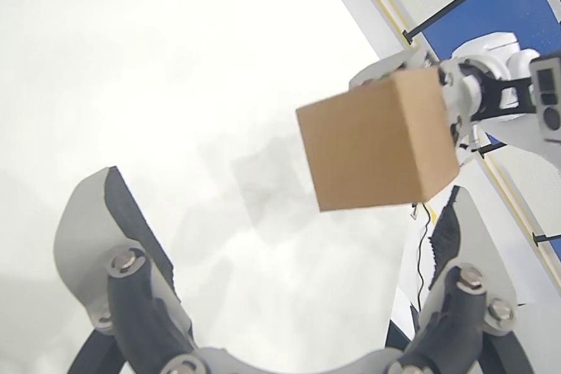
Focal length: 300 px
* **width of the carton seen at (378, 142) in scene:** 10.6 centimetres.
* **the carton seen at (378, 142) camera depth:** 18.9 centimetres.
